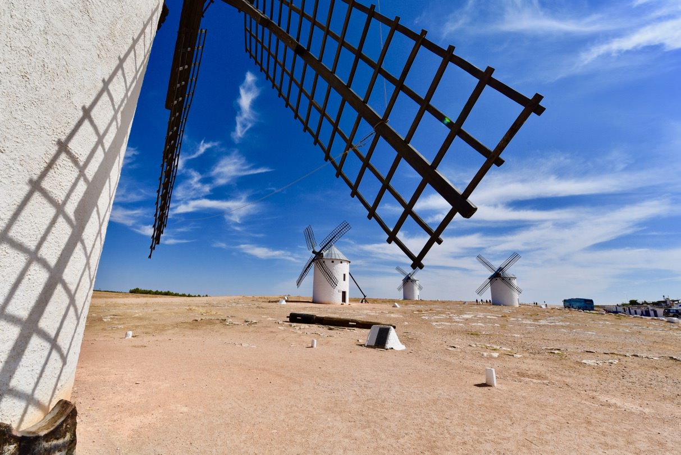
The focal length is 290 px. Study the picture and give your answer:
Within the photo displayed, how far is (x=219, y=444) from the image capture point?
318cm

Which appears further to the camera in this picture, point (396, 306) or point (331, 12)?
point (396, 306)

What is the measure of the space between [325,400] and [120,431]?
8.57ft

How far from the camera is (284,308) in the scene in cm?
2009

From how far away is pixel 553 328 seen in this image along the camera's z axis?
14.5 metres

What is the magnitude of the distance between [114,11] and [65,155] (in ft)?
4.60

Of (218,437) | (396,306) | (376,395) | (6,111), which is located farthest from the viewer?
(396,306)

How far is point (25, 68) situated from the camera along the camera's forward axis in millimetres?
1814

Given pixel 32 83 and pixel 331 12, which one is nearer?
pixel 32 83

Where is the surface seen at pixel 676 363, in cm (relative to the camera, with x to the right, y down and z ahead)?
(889, 359, 781)

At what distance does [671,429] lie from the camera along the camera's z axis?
4.11m

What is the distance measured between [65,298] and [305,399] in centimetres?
353

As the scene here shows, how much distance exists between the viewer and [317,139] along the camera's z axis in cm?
582

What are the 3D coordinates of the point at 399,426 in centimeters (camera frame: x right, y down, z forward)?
(77, 260, 387)

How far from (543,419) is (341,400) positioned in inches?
116

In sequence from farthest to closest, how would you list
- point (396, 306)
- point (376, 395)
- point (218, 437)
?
point (396, 306)
point (376, 395)
point (218, 437)

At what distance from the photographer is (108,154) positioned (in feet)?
8.75

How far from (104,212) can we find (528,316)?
24786 mm

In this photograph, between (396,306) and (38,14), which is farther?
(396,306)

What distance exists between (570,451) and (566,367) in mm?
5071

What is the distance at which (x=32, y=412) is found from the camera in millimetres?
2100

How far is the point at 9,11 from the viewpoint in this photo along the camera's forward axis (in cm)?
171

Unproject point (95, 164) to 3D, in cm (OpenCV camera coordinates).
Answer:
(-206, -53, 248)
